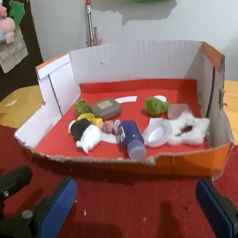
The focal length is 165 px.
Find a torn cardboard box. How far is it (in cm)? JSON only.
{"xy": [93, 67], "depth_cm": 31.9}
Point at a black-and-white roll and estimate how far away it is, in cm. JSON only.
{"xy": [84, 132], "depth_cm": 20.9}
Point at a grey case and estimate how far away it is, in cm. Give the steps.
Location: (106, 110)
Edges: (93, 113), (120, 105)
Size in the image = sqrt((120 - 93)^2 + (113 - 105)^2) = 28 px
Physical size ≈ 4.7 cm
Distance = focal length * physical size / size in the image = 165 * 4.7 / 28 = 27.7 cm
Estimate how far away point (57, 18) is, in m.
1.036
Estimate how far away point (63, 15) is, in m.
1.018
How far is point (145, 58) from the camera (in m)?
0.292
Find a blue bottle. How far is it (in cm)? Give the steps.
Location: (132, 137)
Edges: (121, 143), (141, 134)
Size in the image = sqrt((141 - 121)^2 + (143 - 134)^2) = 22 px
Physical size ≈ 2.6 cm
Distance = focal length * physical size / size in the image = 165 * 2.6 / 22 = 19.5 cm
